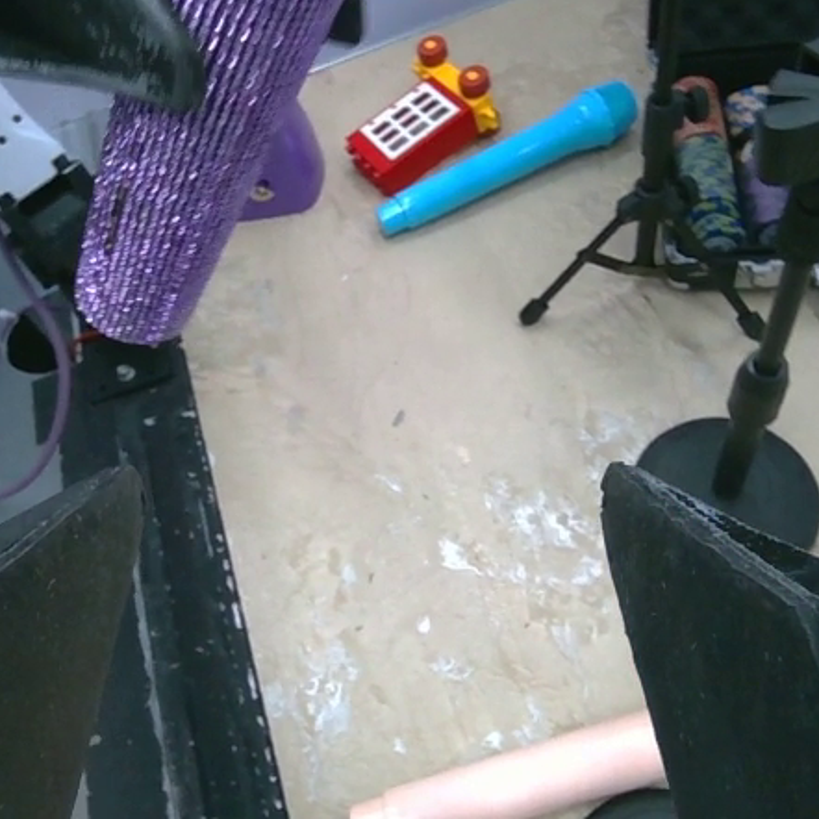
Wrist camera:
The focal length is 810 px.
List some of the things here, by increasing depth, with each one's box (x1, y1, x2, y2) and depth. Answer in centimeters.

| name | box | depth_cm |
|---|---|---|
| camouflage fabric roll | [676, 133, 745, 252] | 56.5 |
| camouflage fabric roll | [723, 85, 769, 143] | 62.5 |
| blue toy microphone | [376, 82, 637, 237] | 65.5 |

